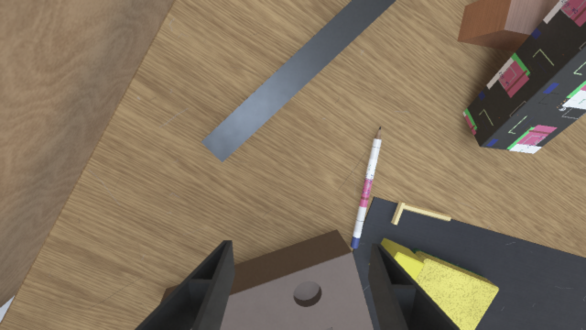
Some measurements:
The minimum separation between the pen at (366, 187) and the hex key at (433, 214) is 1.3 inches.
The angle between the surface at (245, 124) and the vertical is 90°.
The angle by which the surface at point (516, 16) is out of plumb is 90°.
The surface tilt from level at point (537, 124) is 41°.
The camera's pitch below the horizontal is 75°.
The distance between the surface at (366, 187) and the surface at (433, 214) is 3.4 inches.
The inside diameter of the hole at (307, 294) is 1.1 inches.
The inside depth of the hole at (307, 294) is 0.4 inches.
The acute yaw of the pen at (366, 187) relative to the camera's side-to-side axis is 81°.
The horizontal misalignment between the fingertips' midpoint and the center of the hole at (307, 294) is 4.9 inches.
